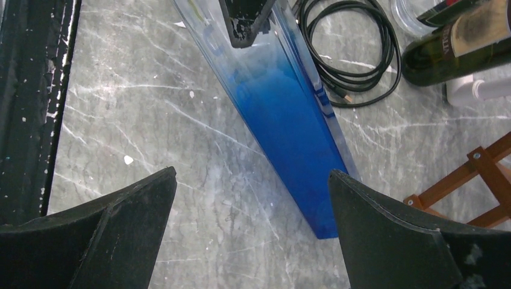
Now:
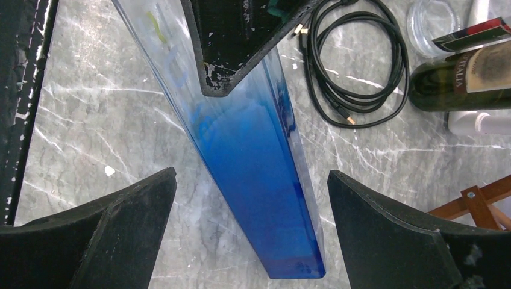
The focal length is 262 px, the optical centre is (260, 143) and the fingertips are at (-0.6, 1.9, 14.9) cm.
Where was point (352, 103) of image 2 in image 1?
[348, 83]
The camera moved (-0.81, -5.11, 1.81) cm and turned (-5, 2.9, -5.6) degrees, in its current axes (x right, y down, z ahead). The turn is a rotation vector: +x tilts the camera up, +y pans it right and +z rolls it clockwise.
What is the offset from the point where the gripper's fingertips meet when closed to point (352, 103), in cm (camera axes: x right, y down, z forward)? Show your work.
Match in image 1: (348, 83)
Lens distortion: small
Without the rotation = (348, 83) rotated by (5, -2.9, 5.6) degrees = (342, 68)
Parallax in y = 68 − 103 = -35 px
Pixels from centre = 68 − 143 = -75 px
Depth = (focal length × move down − pixels from centre × move ahead) ÷ parallax = (262 × (-5.11) − (-75) × 1.81) ÷ (-35) = (-1338.82 − (-135.75)) ÷ (-35) = -1203.07 ÷ (-35) = 34.4 cm
Right of the camera ≈ 12.2 cm
Down from the camera ≈ -5.2 cm
From the fingertips = (right, down, depth) − fingertips = (12.2, -5.2, 34.4) − (-0.6, 1.9, 14.9) = (12.8, -7.1, 19.5) cm
Would closing now pinch that exact spot? no
